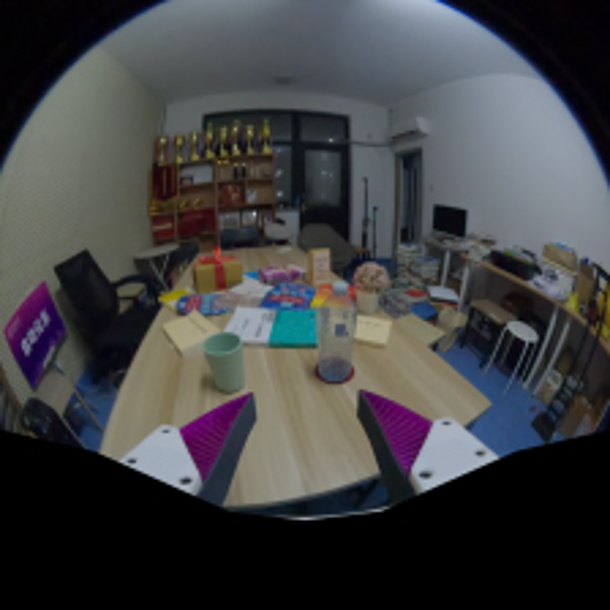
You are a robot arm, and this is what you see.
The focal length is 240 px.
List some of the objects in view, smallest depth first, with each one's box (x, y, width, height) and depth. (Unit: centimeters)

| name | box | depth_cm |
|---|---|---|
| clear plastic bottle | [316, 280, 41, 104] | 43.5 |
| green cup | [204, 332, 41, 60] | 48.4 |
| teal notebook | [270, 310, 46, 39] | 66.9 |
| yellow gift box | [193, 248, 49, 46] | 91.0 |
| black office chair | [221, 226, 38, 22] | 238.3 |
| black computer monitor | [433, 204, 35, 33] | 241.1 |
| gold trophy | [155, 136, 14, 30] | 242.0 |
| black office chair | [297, 223, 60, 52] | 306.7 |

